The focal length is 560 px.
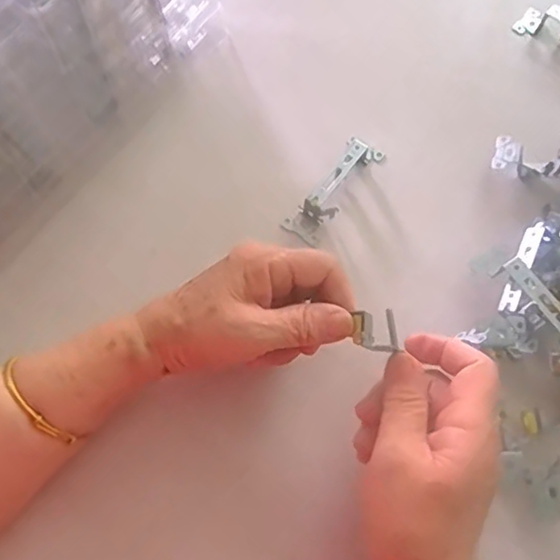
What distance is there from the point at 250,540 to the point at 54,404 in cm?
15.1

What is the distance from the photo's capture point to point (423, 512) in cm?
27.6

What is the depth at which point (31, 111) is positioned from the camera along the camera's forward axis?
1.286 feet

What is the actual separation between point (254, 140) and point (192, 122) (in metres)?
0.05

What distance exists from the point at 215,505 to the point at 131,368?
11.1 cm

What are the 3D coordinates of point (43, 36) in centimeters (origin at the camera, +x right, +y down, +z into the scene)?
(-14.1, -14.4, 33.5)

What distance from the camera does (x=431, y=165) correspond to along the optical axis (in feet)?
1.55

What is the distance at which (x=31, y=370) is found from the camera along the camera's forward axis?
1.057 feet

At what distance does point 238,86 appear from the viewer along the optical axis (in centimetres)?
49.4

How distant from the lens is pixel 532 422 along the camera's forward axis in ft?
1.22

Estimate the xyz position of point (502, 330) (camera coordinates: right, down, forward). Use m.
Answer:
(0.146, 0.033, 0.370)

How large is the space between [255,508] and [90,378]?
137 mm

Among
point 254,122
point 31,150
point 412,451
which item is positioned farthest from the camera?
point 254,122

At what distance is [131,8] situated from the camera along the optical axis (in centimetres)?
41.7

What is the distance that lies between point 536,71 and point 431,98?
9.9cm

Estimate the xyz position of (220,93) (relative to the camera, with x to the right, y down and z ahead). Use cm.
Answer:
(-5.1, -16.1, 48.8)

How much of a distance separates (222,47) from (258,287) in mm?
278

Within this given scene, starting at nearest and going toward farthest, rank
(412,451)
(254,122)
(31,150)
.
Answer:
1. (412,451)
2. (31,150)
3. (254,122)

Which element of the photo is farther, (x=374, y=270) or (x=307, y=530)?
(x=374, y=270)

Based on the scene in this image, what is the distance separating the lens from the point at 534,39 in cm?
52.3

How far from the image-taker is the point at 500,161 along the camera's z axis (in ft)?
1.48

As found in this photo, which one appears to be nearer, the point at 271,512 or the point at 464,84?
the point at 271,512

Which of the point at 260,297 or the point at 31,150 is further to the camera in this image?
the point at 31,150
